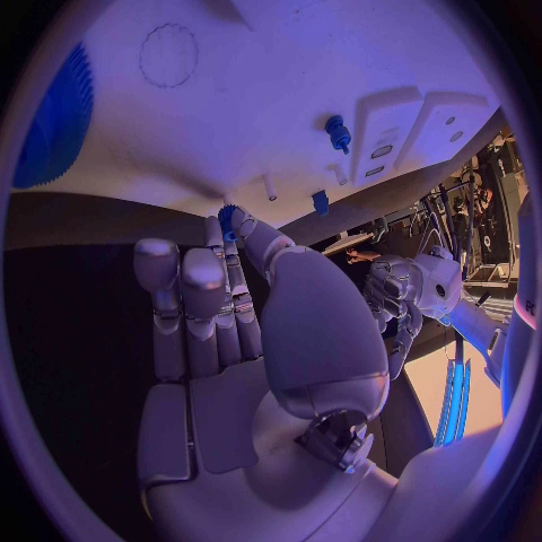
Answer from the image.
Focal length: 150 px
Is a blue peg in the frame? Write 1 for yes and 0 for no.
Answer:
1
